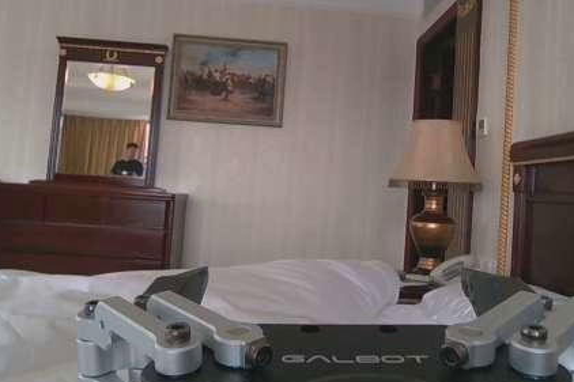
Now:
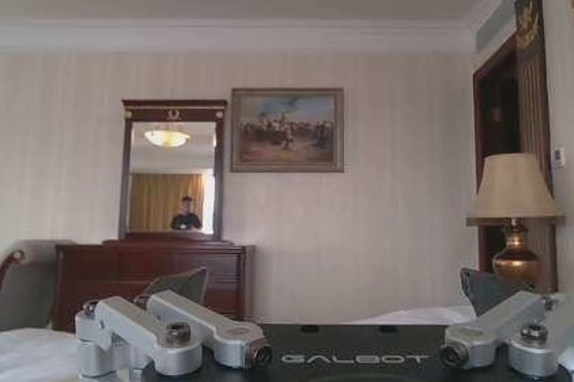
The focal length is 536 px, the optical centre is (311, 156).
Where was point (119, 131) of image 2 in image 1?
[52, 69]
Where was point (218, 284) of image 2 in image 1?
[145, 231]
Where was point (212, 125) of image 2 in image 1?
[152, 70]
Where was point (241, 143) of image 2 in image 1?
[180, 91]
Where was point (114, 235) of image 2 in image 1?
[43, 176]
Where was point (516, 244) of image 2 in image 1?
[433, 207]
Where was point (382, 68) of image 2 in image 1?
[328, 26]
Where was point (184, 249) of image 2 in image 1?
[115, 194]
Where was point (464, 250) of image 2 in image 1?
[393, 212]
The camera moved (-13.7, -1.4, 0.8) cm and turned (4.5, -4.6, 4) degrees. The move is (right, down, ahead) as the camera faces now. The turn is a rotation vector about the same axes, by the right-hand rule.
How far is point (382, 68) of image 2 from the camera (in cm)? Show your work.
Match in image 1: (328, 26)
Lens distortion: small
Corrected for the turn = (328, 26) rotated by (-4.5, 4.6, -4) degrees = (363, 67)
Shift in x = 363 − 382 = -19 px
Pixels from centre = 363 − 311 = 52 px
Depth = (focal length × move right − pixels from centre × move ahead) / shift = (536 × (-13.7) − 52 × 0.8) / (-19) = (-7343.2 − 41.6) / (-19) = -7384.8 / (-19) = 388.7 cm
